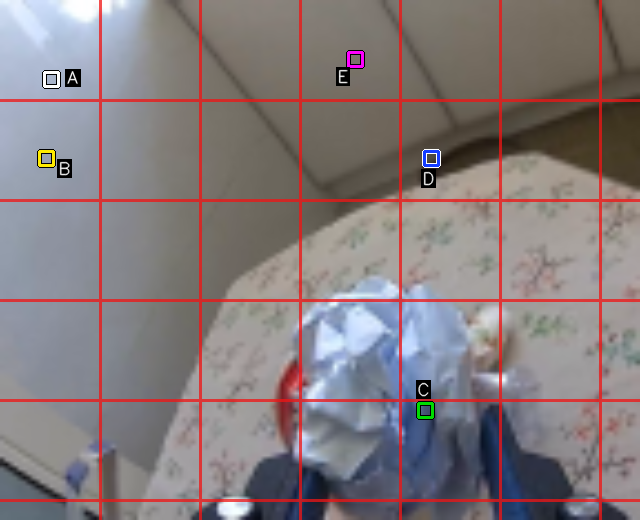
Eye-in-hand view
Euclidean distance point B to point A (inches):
6
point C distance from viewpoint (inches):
4
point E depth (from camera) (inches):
37
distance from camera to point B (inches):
25
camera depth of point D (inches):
43
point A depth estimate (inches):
26
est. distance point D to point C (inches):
42
